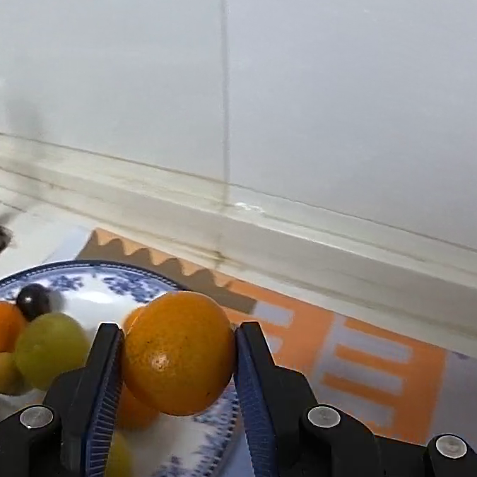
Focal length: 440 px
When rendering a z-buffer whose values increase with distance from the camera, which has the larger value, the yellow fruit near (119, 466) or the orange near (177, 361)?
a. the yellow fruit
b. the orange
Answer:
a.
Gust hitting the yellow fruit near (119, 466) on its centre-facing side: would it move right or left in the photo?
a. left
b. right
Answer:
a.
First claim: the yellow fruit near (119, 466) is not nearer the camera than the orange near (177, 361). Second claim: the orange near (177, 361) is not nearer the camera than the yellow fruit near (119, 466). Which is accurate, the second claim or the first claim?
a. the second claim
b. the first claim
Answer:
b.
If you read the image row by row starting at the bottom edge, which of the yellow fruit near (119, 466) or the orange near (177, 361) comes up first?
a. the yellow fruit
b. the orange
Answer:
a.
